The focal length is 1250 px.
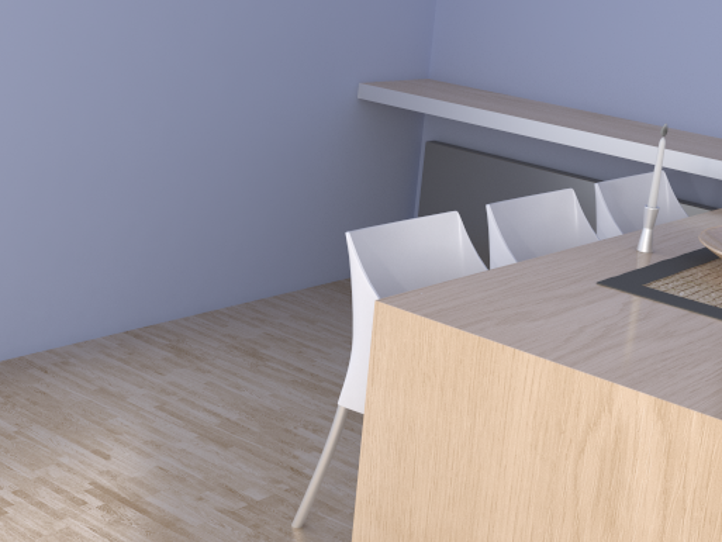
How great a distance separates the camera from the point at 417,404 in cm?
268

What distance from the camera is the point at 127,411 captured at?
150 inches

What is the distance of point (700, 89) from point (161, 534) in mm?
2683

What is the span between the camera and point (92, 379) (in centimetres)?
403

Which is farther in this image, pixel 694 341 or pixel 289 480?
pixel 289 480

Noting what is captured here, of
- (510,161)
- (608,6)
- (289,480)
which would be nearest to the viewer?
(289,480)

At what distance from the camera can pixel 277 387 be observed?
4.10 metres

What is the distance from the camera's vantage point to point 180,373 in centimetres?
414

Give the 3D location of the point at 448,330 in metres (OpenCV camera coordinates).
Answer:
(0.18, 0.12, 2.59)

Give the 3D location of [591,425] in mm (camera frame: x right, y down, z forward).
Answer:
(447, 300, 2393)

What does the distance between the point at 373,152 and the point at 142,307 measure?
1303 millimetres

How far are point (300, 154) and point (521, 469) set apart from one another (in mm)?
2642

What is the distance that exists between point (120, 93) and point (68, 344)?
87 cm

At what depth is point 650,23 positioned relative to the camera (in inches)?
186

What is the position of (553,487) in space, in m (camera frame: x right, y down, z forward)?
(0.39, 0.43, 2.47)

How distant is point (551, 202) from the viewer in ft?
12.1

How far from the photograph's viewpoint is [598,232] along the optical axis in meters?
3.83

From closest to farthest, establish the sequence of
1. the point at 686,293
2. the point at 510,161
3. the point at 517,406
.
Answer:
the point at 517,406, the point at 686,293, the point at 510,161

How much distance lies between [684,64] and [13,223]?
248 cm

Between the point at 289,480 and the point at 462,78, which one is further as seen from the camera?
the point at 462,78

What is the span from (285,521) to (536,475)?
3.07 ft

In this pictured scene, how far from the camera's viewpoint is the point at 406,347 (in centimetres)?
267

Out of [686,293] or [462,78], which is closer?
[686,293]
